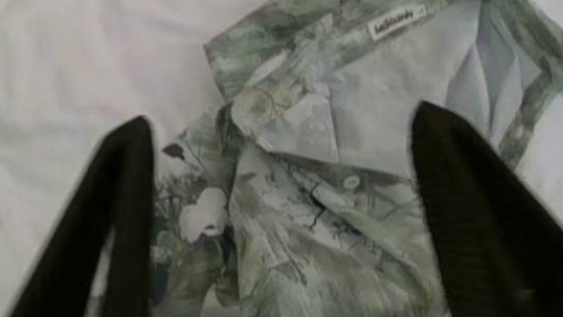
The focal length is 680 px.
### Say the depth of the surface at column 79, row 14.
Roughly 0.602 m

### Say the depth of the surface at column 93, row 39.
Roughly 0.591 m

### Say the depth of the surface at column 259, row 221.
Roughly 0.469 m

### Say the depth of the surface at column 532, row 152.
Roughly 0.589 m

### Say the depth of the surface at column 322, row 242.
Roughly 0.471 m

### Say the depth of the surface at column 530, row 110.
Roughly 0.603 m

